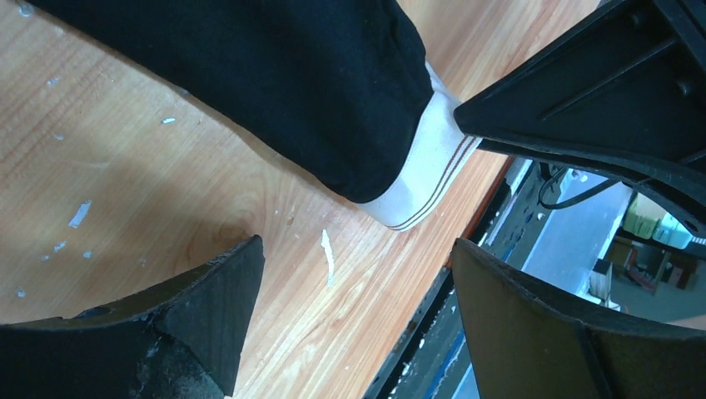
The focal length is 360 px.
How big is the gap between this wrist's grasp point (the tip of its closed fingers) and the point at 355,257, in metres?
0.053

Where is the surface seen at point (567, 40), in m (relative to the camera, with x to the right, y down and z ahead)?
(0.082, -0.065, 0.141)

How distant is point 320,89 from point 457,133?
76mm

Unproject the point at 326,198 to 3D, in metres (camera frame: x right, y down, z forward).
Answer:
(-0.016, -0.002, 0.173)

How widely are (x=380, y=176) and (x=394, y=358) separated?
17.2cm

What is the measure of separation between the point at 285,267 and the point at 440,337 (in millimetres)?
196

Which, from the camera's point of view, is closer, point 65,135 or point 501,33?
point 65,135

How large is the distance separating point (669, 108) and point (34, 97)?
20.4 cm

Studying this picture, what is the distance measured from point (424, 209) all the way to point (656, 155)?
9.2 cm

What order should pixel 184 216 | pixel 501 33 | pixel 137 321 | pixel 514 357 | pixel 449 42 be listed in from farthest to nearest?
pixel 501 33
pixel 449 42
pixel 184 216
pixel 514 357
pixel 137 321

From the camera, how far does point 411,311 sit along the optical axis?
26.3cm

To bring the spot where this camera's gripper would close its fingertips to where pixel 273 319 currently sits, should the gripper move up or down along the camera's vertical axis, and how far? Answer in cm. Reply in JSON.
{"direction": "down", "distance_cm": 3.9}

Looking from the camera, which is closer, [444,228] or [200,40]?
[200,40]

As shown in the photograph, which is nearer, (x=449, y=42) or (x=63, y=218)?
(x=63, y=218)

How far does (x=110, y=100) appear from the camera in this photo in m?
0.104

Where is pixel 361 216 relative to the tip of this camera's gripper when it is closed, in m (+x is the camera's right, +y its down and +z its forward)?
(0.003, -0.010, 0.045)

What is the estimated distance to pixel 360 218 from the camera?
0.195m

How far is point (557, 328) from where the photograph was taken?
7.2cm

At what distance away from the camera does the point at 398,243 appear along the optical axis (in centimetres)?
22.5

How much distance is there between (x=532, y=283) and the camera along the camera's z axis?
9.7 cm

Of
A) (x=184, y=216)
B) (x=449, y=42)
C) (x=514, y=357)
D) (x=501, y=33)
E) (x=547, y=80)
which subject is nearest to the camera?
(x=514, y=357)

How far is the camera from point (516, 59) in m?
0.261

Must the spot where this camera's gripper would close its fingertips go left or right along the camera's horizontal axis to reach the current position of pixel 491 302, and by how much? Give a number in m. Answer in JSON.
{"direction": "right", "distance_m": 0.040}

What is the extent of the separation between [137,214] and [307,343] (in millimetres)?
114

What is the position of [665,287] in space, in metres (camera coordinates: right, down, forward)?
(3.646, 1.004, 4.238)

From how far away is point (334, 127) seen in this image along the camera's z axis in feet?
0.446

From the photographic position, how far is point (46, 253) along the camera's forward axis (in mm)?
104
